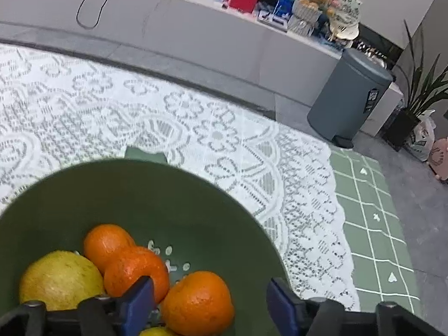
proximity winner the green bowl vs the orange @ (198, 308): The orange.
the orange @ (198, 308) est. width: 0.044m.
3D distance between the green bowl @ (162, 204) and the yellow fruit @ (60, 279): 0.101m.
